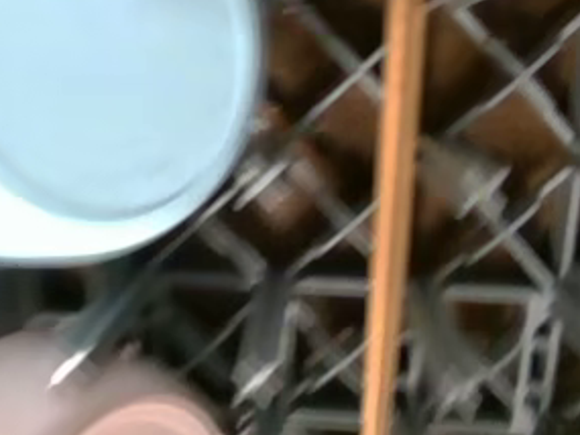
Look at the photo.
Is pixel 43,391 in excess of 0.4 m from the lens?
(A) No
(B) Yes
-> (A)
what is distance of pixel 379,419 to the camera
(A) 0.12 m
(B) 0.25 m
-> (B)
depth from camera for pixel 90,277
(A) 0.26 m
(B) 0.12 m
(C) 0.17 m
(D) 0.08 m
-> (A)
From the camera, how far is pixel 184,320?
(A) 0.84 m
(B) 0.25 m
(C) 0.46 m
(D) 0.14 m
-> (B)
